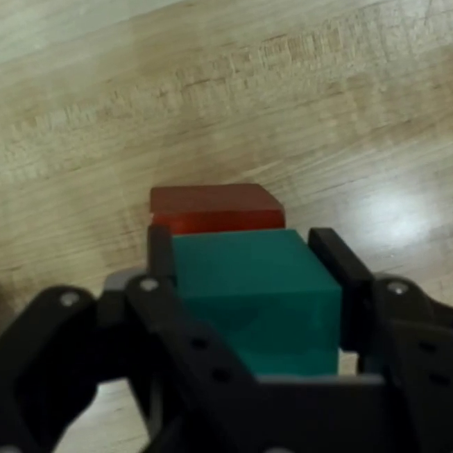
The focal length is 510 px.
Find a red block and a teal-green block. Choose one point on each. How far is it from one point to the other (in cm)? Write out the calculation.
Red block: pixel (229, 207), depth: about 19.4 cm
Teal-green block: pixel (257, 287), depth: about 13.8 cm
Gap across the image: about 2.1 cm
Depth gap = 19.4 - 13.8 = 5.6 cm
Straight-line distance = sqrt(gap across the image^2 + depth gap^2) = sqrt(2.1^2 + 5.6^2) = 6.0 cm
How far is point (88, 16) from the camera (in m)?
0.220
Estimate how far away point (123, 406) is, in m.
0.259
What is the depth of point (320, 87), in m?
0.224
